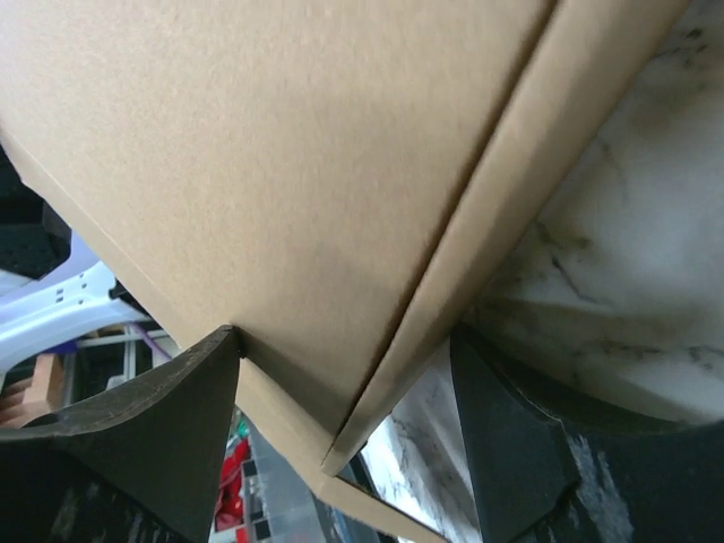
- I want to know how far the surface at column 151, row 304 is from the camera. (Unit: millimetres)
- about 195 millimetres
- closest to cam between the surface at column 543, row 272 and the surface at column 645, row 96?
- the surface at column 645, row 96
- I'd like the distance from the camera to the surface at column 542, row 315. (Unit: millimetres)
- about 120 millimetres
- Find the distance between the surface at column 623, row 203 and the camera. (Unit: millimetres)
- about 95 millimetres
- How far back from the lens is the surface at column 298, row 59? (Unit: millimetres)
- about 85 millimetres
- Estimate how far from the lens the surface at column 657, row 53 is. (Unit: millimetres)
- about 85 millimetres
